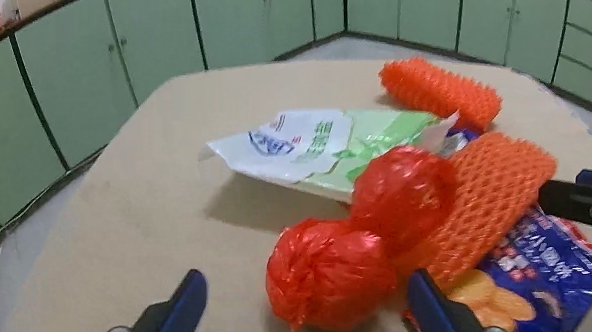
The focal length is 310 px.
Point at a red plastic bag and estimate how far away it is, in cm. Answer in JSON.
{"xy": [330, 273], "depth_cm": 11.3}
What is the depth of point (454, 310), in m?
0.084
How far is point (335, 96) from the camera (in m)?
0.315
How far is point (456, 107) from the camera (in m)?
0.233
